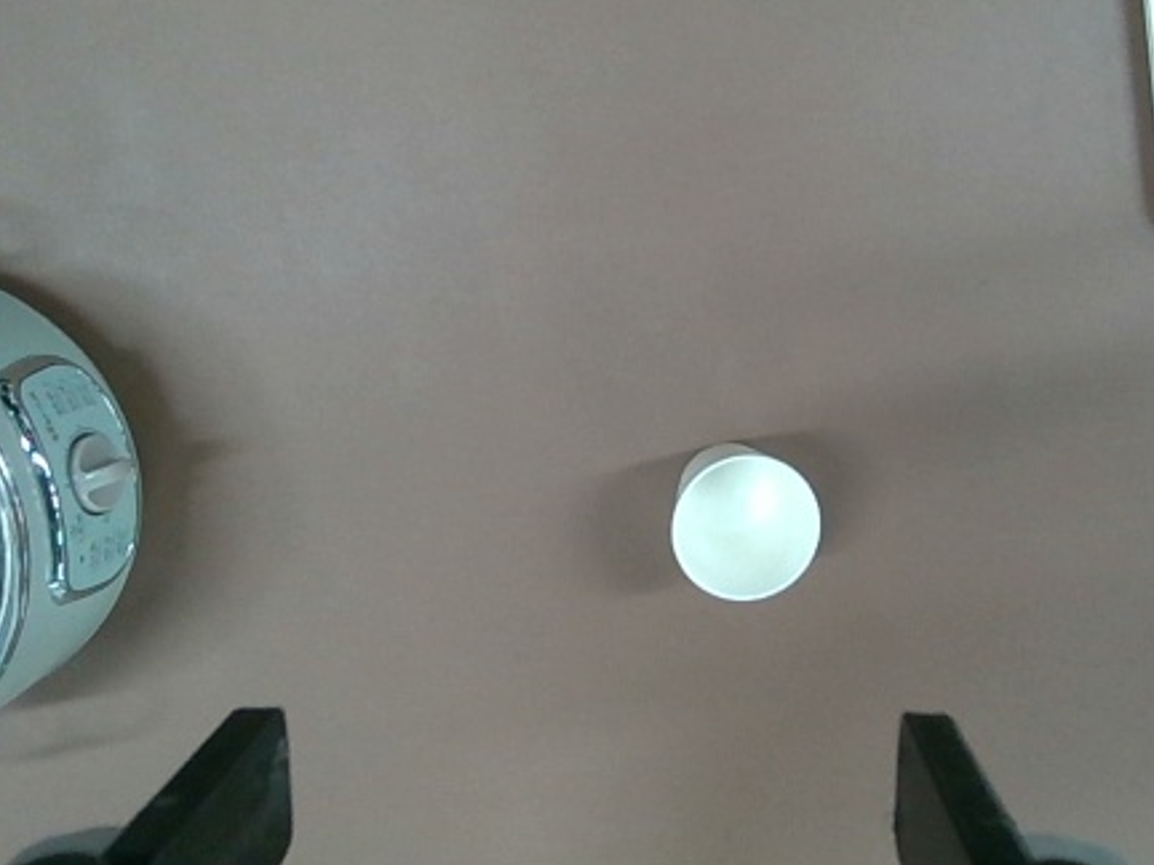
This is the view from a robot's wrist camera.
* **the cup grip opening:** 3 in.
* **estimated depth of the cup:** 22 in.
